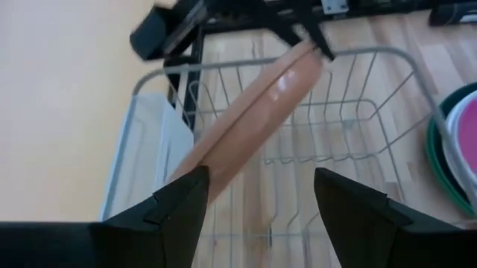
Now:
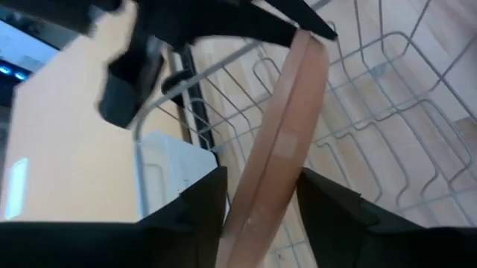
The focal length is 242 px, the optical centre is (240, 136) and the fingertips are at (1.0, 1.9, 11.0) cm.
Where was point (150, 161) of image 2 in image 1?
[140, 117]
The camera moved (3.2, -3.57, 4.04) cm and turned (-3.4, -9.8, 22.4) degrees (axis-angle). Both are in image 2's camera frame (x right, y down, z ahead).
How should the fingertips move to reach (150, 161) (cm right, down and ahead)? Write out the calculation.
In image 1: (140, 117)
Lens distortion: small
Corrected for the turn = (140, 117) rotated by (3.4, 9.8, -22.4) degrees = (182, 134)
Disparity in x = 182 - 150 = 32 px
Pixels from centre = 182 - 240 = -58 px
Depth = (focal length * move right - pixels from centre * move ahead) / disparity = (242 * 3.2 - (-58) * 4.04) / 32 = (774.4 - (-234.32)) / 32 = 1008.72 / 32 = 31.5 cm
Right of the camera = (x - centre x) * depth / focal length = (150 - 240) * 31.5 / 242 = -11.7 cm
Down from the camera = (y - centre y) * depth / focal length = (161 - 136) * 31.5 / 242 = 3.3 cm
From the fingertips = (right, down, depth) - fingertips = (-11.7, 3.3, 31.5) - (1.0, 1.9, 11.0) = (-12.7, 1.4, 20.5) cm
Is that point where the fingertips would close? no
